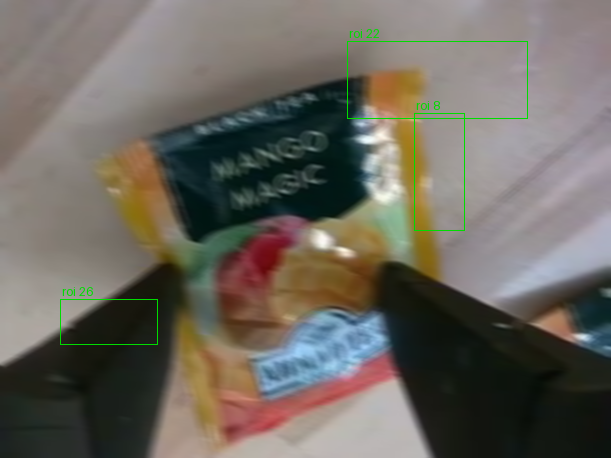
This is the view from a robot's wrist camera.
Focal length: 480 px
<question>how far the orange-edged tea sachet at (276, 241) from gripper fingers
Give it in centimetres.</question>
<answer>2.0 cm</answer>
